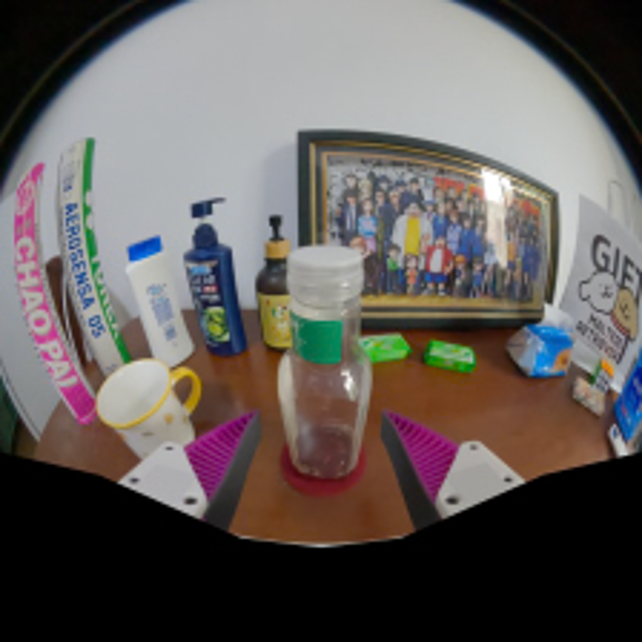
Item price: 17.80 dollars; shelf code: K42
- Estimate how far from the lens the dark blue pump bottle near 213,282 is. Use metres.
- 0.314 m
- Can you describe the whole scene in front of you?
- A clear bottle with a whitish lid stands on a red round base between my two purple-ribbed gripper fingers, on a brown table. Around it are a white mug with a yellow rim and handle, a white bottle with a blue cap, two pump bottles, and some small green and blue packages. Behind them a framed picture of a crowd of figures leans near a pale wall, with printed items standing at the left and right.
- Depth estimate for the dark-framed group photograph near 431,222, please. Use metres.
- 0.376 m
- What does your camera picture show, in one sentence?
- It shows a brown tabletop with a clear lidded bottle between two gripper fingers, surrounded by a mug, toiletry-style bottles, small packages and a framed group picture.
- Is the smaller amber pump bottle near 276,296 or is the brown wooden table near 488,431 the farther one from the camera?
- the smaller amber pump bottle
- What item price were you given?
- 17.80 dollars
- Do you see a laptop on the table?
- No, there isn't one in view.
